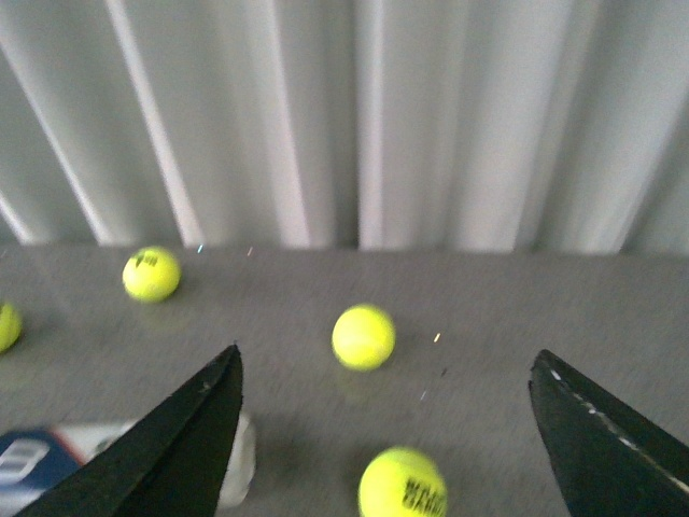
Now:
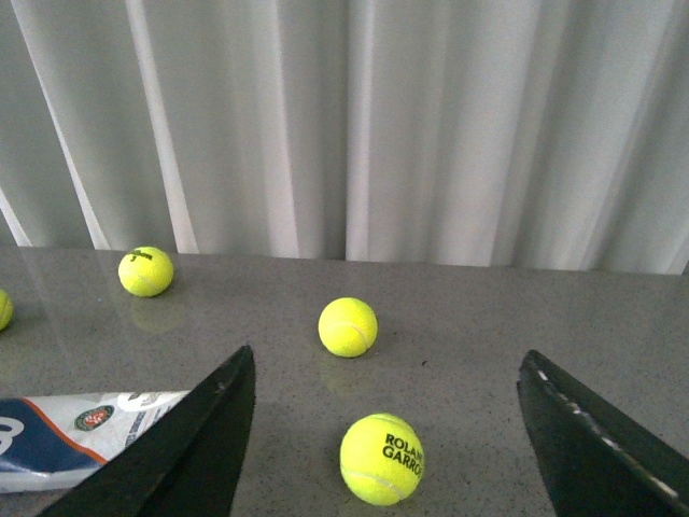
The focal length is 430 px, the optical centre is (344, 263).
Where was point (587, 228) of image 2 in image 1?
[621, 211]
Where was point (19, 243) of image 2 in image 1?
[24, 241]
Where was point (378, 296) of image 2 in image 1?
[394, 293]
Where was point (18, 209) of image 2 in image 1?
[17, 208]
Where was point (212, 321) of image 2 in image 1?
[223, 328]
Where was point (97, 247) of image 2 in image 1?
[100, 242]
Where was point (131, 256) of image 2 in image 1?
[136, 260]
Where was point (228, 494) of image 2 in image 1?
on the gripper
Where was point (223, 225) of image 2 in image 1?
[229, 217]
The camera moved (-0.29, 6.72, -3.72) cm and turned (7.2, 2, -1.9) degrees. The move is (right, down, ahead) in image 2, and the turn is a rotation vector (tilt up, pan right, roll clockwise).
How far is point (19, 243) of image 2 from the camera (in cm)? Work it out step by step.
Match in image 1: (24, 241)
Lens distortion: small
Without the rotation = (24, 241) rotated by (-7.2, -2, 1.9) degrees = (0, 284)
Shift in y = 284 - 243 = 41 px
Pixels from centre = 284 - 263 = 21 px
Depth = (focal length · move down - pixels from centre · move ahead) / shift = (430 · 6.72 - 21 · (-3.72)) / 41 = (2889.6 - (-78.12)) / 41 = 2967.72 / 41 = 72.4 cm
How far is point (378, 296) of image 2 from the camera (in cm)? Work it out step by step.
Match in image 1: (394, 293)
Lens distortion: small
Without the rotation = (394, 293) rotated by (-7.2, -2, 1.9) degrees = (378, 349)
Shift in y = 349 - 296 = 53 px
Pixels from centre = 349 - 263 = 86 px
Depth = (focal length · move down - pixels from centre · move ahead) / shift = (430 · 6.72 - 86 · (-3.72)) / 53 = (2889.6 - (-319.92)) / 53 = 3209.52 / 53 = 60.6 cm
